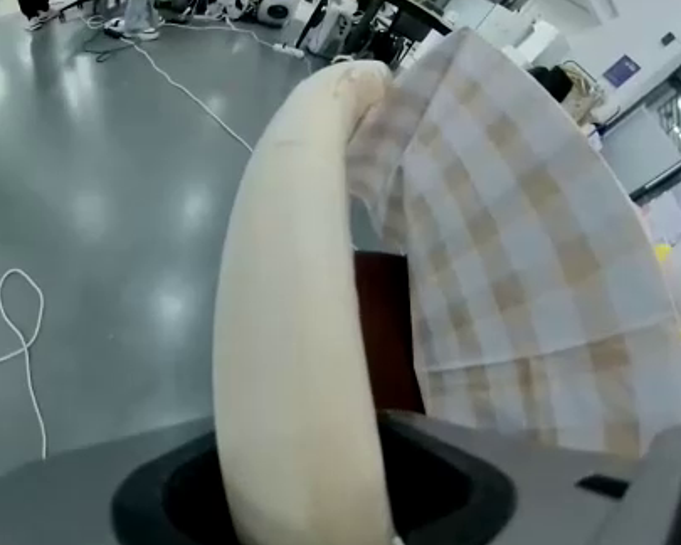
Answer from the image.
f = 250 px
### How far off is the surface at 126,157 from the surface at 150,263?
47.7 centimetres

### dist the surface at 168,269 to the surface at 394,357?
65.7 centimetres

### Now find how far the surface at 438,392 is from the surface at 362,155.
40.9 centimetres

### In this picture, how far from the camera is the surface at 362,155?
44.9 centimetres

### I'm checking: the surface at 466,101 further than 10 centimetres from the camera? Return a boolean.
true

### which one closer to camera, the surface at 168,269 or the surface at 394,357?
the surface at 394,357

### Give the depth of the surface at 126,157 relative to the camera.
71.3 centimetres

